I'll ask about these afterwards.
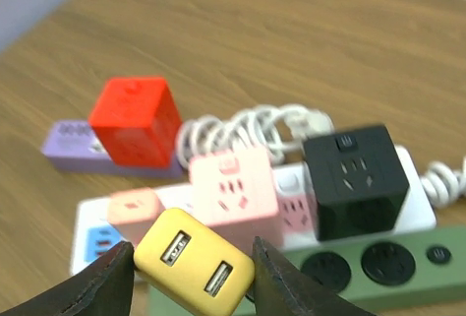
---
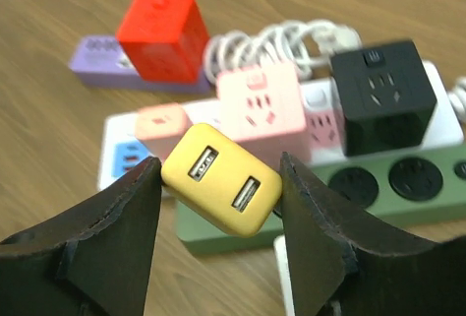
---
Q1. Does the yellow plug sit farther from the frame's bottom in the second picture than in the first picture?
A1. yes

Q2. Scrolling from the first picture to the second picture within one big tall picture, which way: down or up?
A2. down

